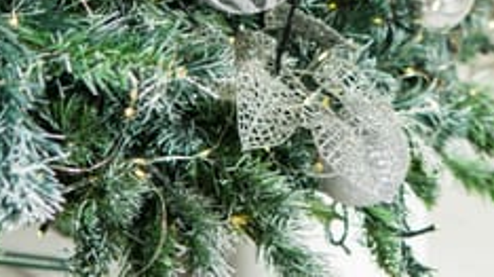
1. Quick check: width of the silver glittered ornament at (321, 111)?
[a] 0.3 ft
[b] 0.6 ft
a
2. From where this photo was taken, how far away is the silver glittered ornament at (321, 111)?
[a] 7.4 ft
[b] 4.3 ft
b
